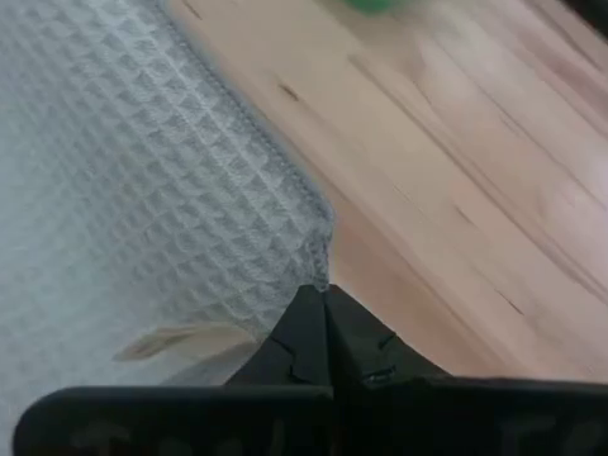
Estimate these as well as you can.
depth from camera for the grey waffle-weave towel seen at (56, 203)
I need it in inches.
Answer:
Around 5.6 inches.
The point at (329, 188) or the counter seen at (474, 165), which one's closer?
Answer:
The point at (329, 188) is nearer the lens.
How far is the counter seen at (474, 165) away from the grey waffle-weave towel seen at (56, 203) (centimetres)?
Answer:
The distance is about 22.8 centimetres.
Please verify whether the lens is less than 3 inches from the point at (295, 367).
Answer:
Yes
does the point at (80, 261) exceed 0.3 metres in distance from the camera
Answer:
No
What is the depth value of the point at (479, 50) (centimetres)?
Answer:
About 31.2 centimetres.
